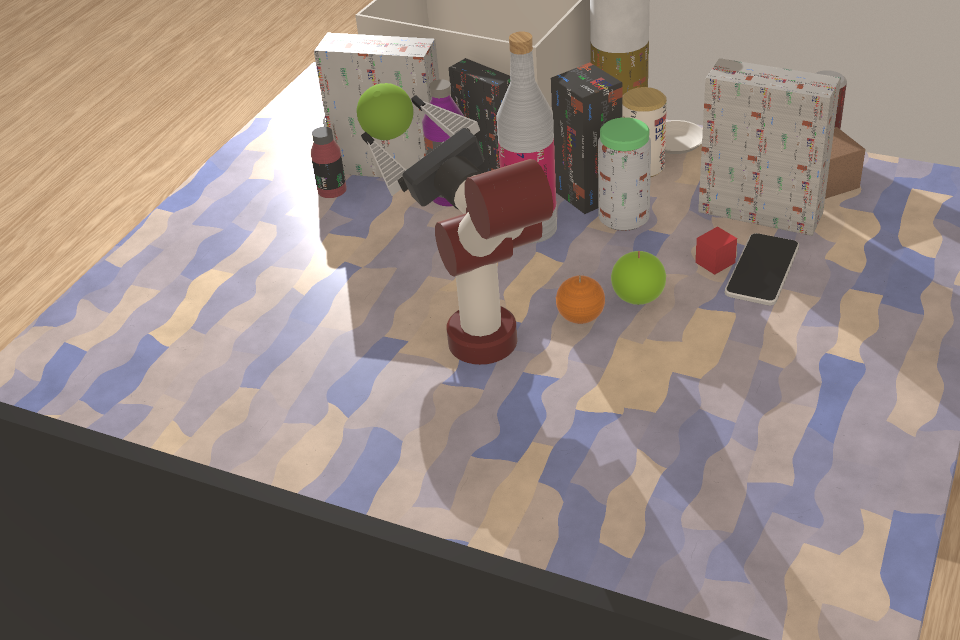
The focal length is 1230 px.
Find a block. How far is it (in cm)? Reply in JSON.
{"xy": [716, 250], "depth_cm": 163.5}
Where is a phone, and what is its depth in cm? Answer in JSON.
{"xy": [762, 269], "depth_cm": 165.0}
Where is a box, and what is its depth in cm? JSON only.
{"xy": [580, 130], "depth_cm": 170.4}
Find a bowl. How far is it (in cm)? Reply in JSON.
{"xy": [682, 136], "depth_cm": 192.5}
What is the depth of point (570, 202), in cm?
181.0
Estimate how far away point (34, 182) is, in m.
3.448
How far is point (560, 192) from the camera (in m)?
1.824
